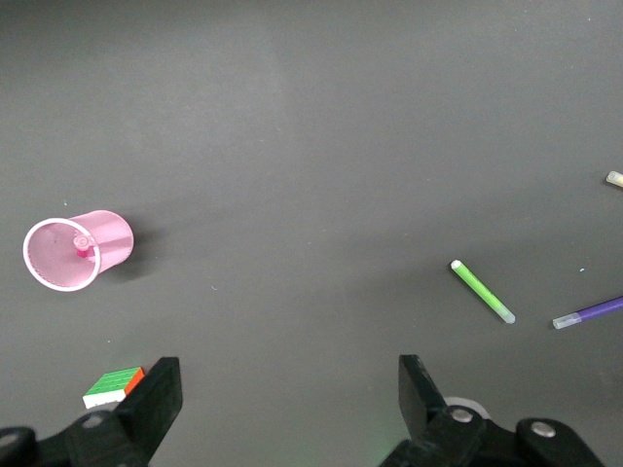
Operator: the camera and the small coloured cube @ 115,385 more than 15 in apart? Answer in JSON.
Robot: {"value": true}
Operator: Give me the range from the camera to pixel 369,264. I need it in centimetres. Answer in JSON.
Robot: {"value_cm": 55.0}
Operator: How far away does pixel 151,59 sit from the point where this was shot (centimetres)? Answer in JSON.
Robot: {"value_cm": 48.8}
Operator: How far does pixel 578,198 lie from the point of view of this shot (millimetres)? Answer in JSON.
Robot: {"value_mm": 529}
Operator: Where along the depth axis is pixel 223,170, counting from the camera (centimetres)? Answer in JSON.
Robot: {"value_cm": 52.0}
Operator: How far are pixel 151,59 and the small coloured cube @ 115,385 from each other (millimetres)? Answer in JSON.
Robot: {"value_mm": 453}
